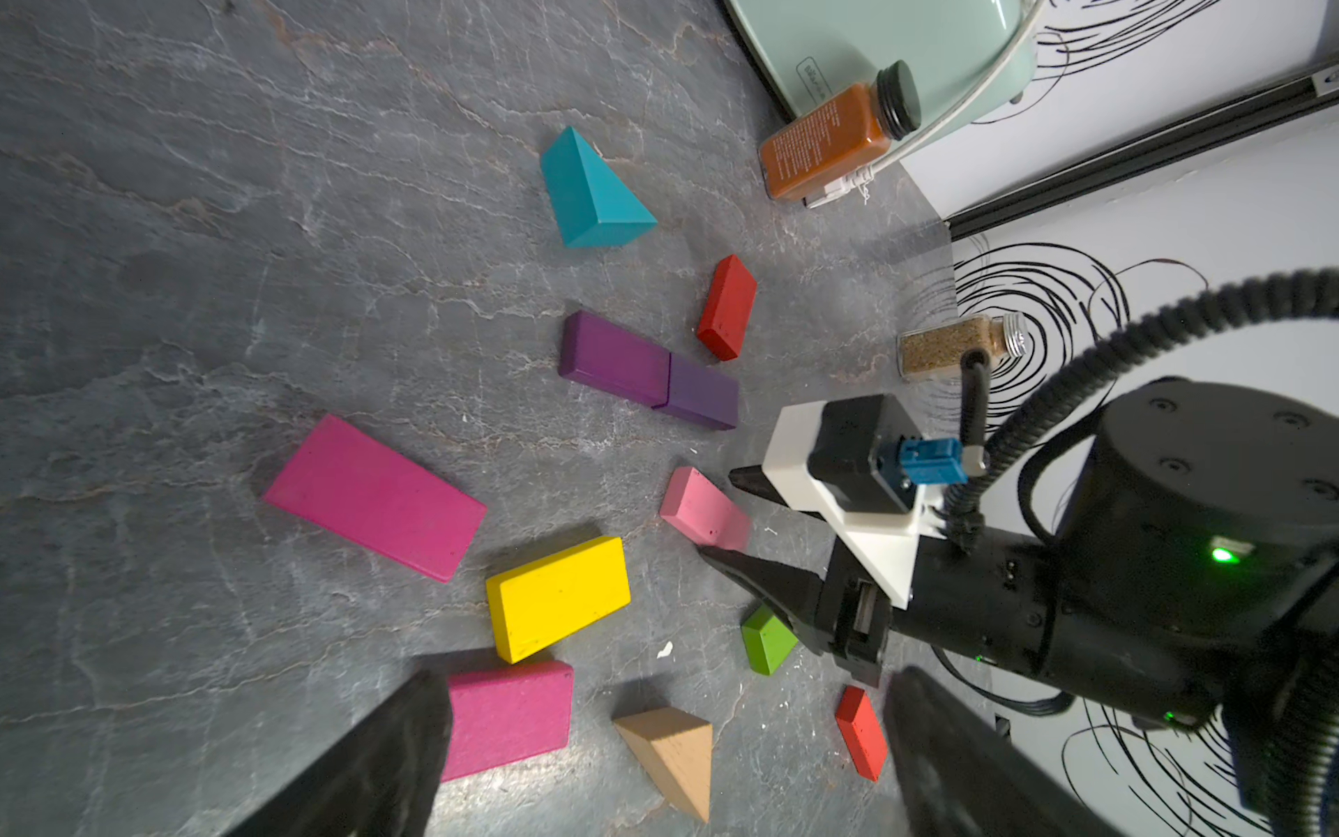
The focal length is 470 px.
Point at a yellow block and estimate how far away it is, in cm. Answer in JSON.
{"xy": [569, 588], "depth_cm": 19.8}
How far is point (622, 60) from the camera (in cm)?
27.8
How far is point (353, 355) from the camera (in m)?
0.166
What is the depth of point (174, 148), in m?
0.140
